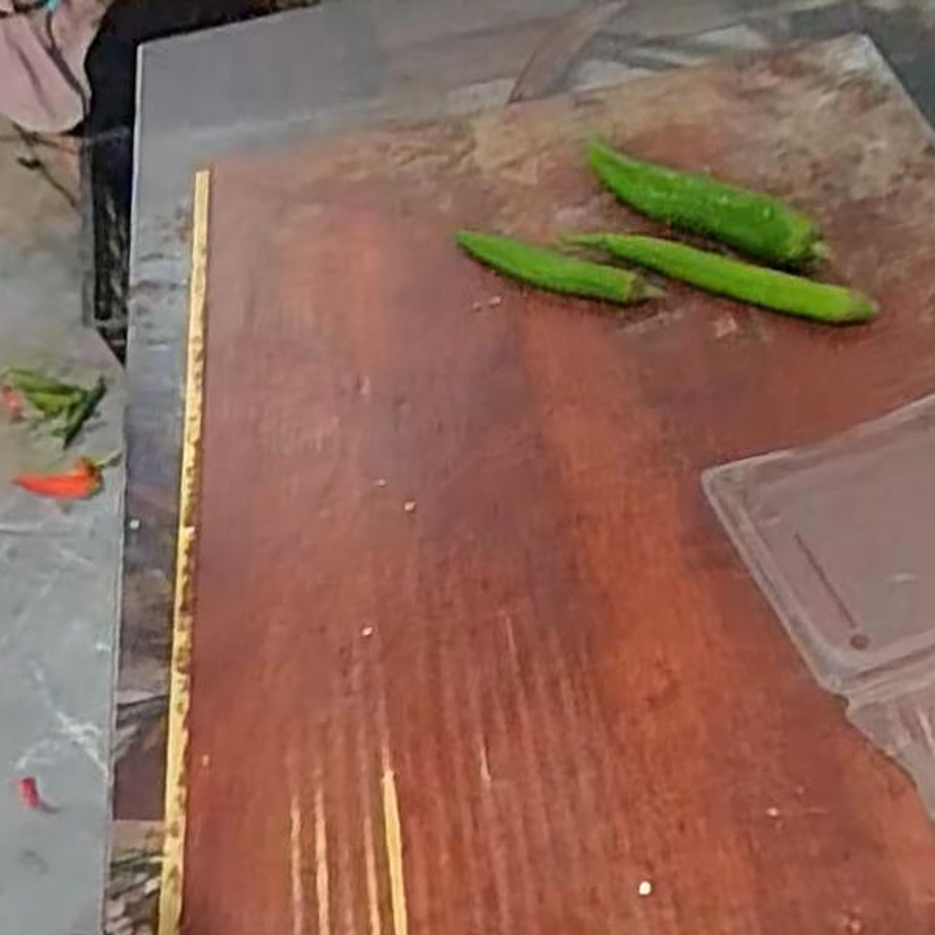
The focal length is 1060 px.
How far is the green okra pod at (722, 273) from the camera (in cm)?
51.8
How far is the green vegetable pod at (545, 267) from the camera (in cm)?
53.7
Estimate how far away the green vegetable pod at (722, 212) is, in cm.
54.1
